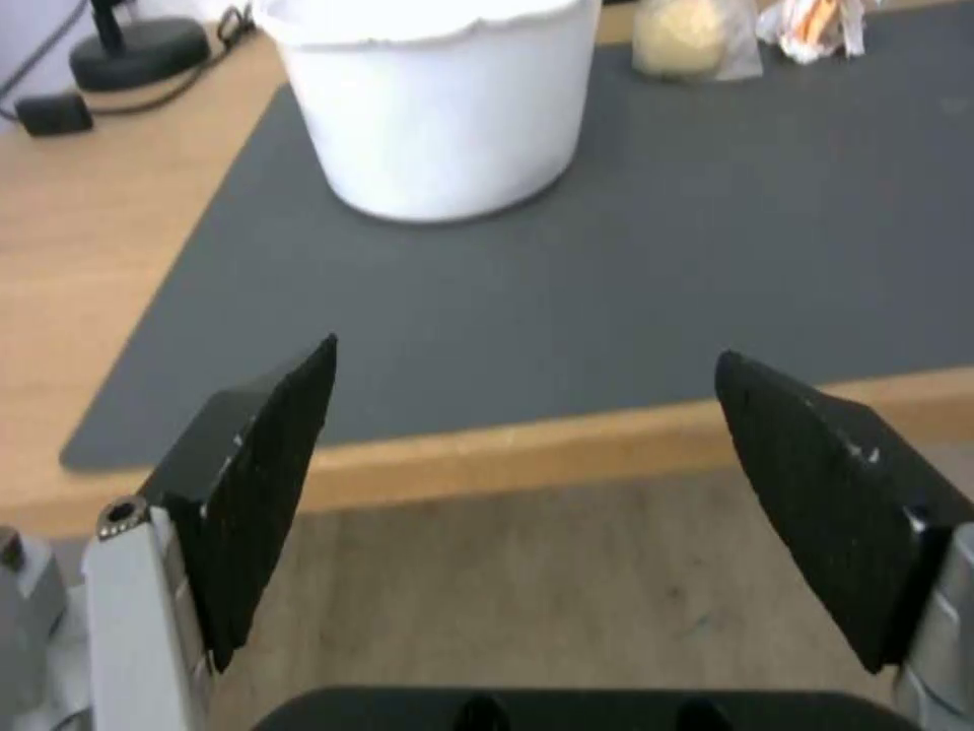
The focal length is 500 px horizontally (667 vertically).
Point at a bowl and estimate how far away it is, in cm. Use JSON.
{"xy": [437, 102], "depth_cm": 26.2}
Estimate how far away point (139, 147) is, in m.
0.439
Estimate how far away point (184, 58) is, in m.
0.551
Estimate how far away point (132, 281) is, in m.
0.311
